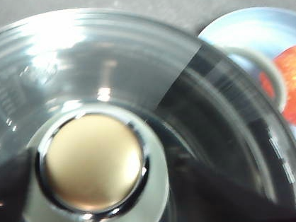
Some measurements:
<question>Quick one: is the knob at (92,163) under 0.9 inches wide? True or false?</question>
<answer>false</answer>
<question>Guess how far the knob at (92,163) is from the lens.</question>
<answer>around 124 millimeters</answer>
